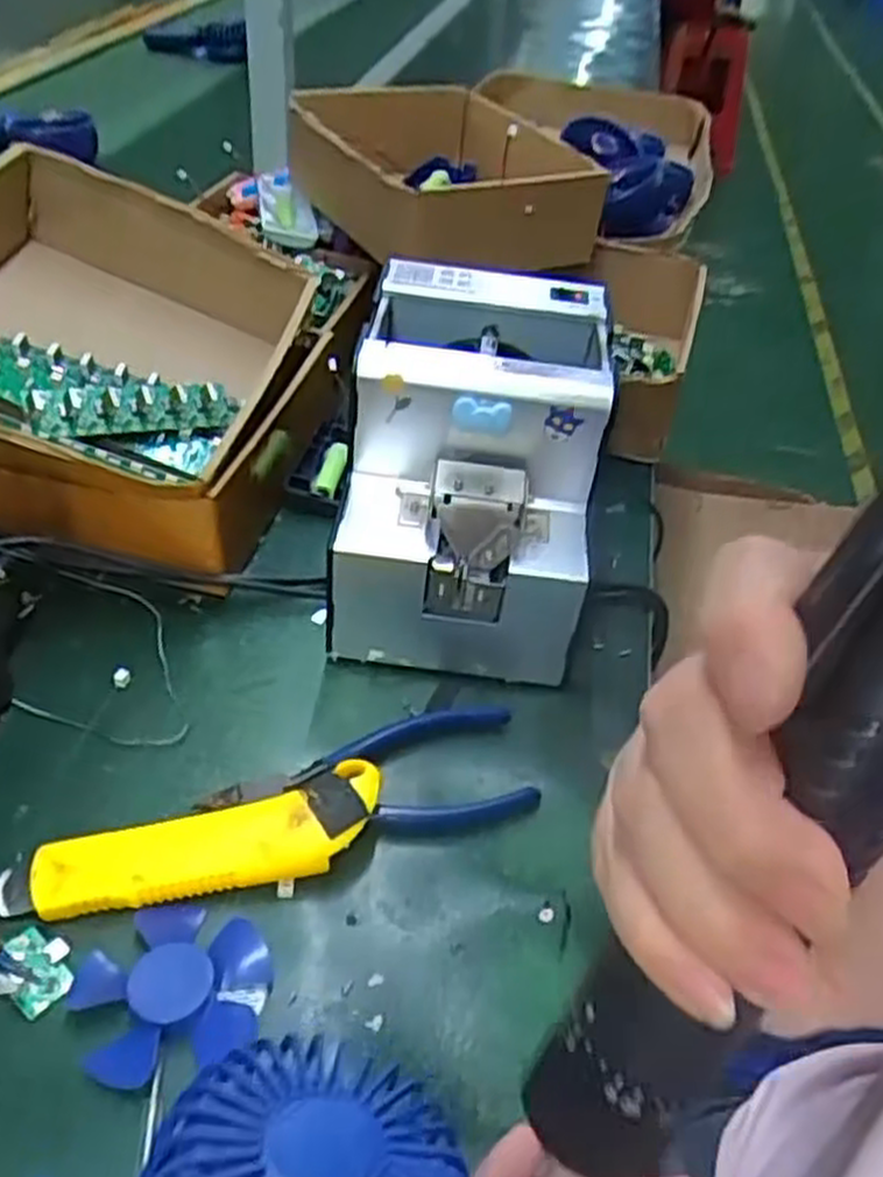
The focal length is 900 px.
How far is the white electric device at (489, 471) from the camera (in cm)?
48.5
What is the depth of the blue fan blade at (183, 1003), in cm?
33.9
